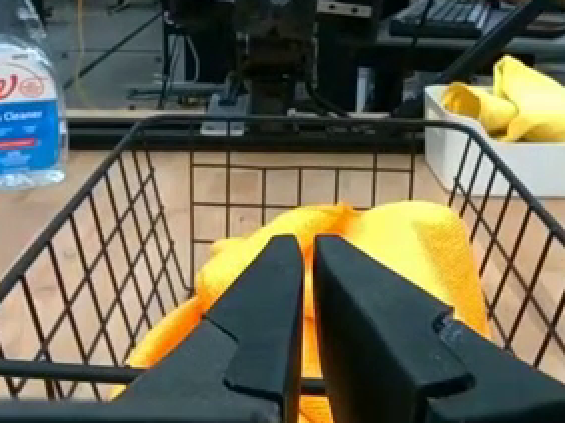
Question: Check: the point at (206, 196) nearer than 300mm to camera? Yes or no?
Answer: No

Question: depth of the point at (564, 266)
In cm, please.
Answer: 52.8cm.

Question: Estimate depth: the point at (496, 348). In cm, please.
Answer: Approximately 7.0cm.

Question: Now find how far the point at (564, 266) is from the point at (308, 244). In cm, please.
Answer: Best guess: 27.4cm.

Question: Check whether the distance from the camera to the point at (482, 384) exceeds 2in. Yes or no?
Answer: Yes

